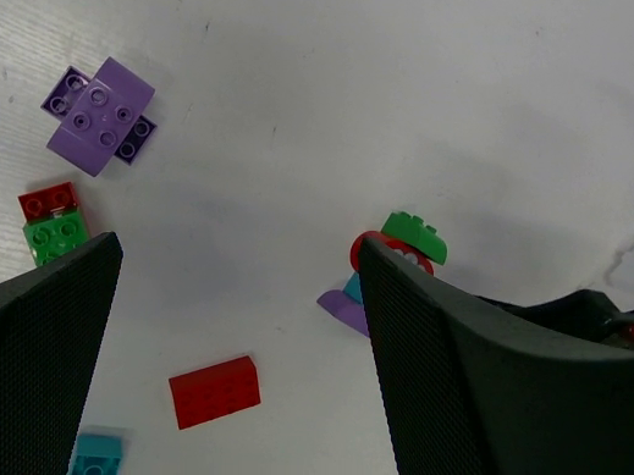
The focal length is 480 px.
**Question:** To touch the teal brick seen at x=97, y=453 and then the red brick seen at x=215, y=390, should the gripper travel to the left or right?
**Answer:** Right

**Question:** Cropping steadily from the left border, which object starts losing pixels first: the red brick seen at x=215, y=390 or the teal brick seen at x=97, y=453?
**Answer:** The teal brick

